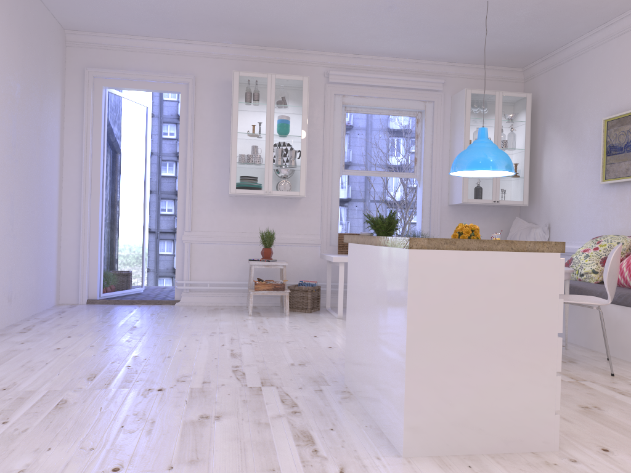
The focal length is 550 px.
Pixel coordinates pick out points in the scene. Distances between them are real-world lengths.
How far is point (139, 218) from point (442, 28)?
4.22 metres

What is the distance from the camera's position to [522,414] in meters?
2.17

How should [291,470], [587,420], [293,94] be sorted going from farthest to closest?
[293,94] → [587,420] → [291,470]

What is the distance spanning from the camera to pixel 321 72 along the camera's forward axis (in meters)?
6.34

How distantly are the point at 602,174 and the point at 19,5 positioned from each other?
5.41m

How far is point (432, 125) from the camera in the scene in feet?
21.7

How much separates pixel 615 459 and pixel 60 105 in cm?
573

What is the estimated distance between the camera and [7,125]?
439cm

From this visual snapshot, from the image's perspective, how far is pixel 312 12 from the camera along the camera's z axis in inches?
203

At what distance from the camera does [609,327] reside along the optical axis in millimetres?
4080

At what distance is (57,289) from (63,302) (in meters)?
0.16

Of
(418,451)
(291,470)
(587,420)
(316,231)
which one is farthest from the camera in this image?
(316,231)

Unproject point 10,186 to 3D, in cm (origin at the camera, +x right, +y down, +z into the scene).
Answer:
(-250, -41, 447)

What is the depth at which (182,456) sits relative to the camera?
204 centimetres

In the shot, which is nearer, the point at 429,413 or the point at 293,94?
the point at 429,413

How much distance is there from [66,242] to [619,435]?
5396mm

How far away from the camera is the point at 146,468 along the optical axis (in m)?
1.93

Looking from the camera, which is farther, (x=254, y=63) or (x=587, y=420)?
(x=254, y=63)

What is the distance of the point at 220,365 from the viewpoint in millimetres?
3424

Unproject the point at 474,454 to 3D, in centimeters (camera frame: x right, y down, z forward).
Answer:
(62, 85, 214)

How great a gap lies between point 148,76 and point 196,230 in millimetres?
1769

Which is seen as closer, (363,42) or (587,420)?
(587,420)

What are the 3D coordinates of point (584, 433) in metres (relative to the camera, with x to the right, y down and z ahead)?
(1.19, 0.87, 2.41)
